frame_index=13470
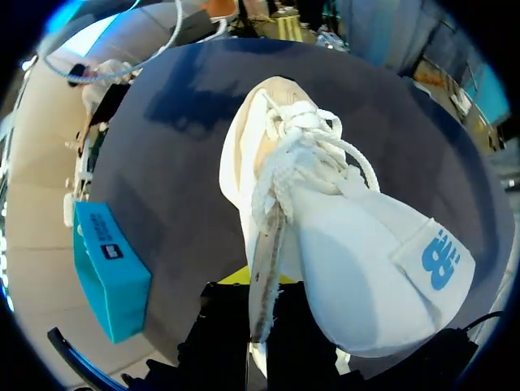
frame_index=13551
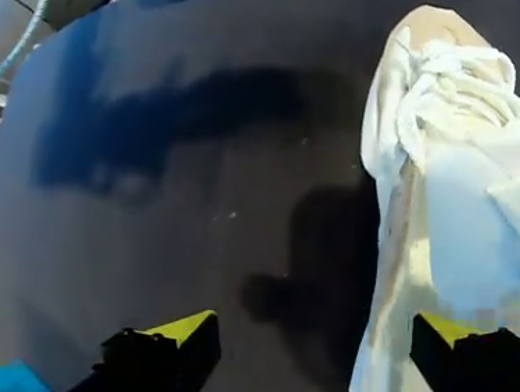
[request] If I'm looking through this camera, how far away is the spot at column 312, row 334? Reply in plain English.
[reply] The camera is 7.5 inches from the spot at column 312, row 334.
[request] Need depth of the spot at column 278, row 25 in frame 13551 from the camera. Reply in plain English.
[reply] Depth: 9.5 inches.
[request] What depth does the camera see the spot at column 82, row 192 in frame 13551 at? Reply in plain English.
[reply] Roughly 11.9 inches from the viewpoint.
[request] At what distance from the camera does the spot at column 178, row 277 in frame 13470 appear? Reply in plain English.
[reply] Close to 12.0 inches.
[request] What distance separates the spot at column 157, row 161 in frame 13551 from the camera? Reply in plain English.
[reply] The depth is 10.3 inches.
